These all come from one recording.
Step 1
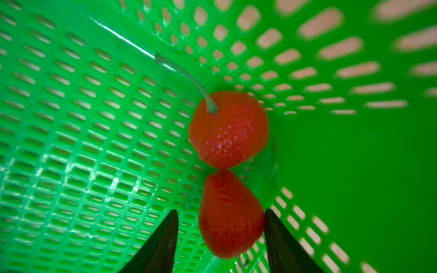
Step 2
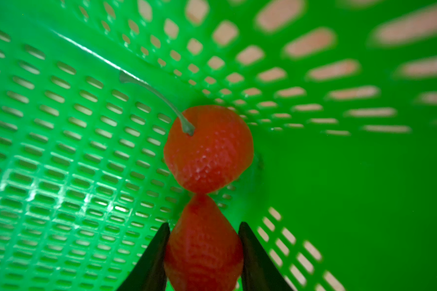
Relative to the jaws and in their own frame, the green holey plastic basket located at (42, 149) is 95 millimeters to the left, 40 millimeters up and 22 millimeters forward.
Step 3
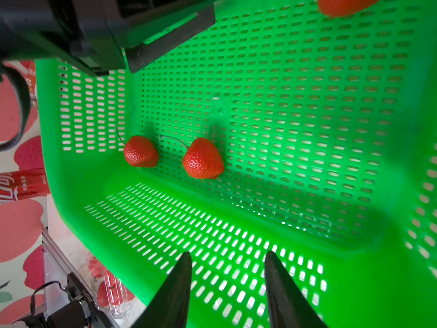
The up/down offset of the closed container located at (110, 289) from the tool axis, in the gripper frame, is 234 millimeters down.
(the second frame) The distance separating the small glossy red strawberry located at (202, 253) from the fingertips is 23 millimeters.
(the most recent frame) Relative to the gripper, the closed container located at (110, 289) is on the left.
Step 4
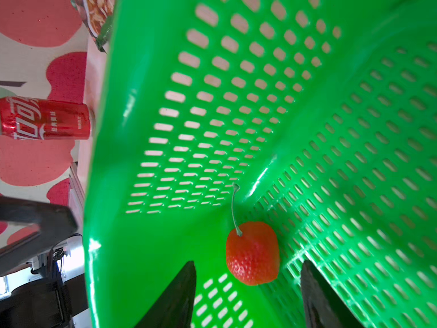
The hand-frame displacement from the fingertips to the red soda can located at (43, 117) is 333 millimeters to the left, 16 millimeters up and 248 millimeters forward.
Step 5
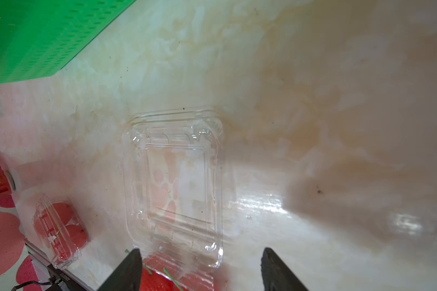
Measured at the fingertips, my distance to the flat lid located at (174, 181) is 77 millimeters.
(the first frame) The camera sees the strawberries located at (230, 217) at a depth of 91 millimeters.
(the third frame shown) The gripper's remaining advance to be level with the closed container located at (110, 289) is 124 millimeters.
